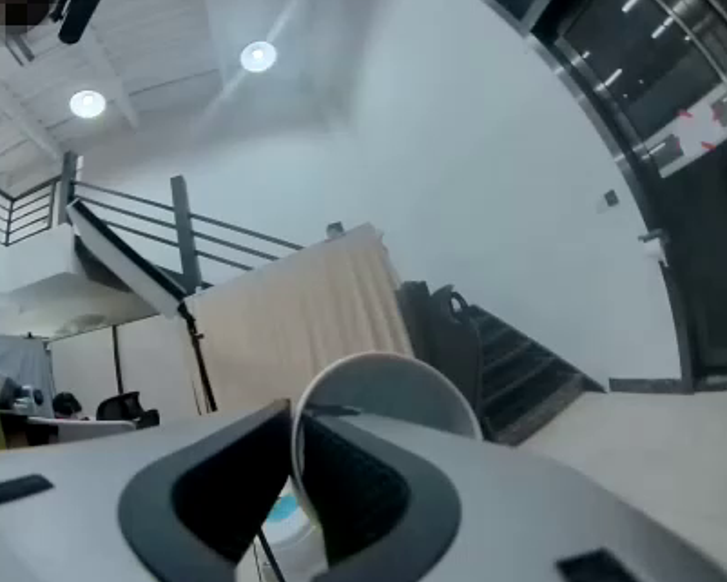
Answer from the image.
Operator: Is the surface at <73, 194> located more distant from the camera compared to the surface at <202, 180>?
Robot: No.
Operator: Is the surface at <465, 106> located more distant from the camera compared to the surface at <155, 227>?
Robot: No.
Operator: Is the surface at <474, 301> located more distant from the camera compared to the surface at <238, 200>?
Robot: No.
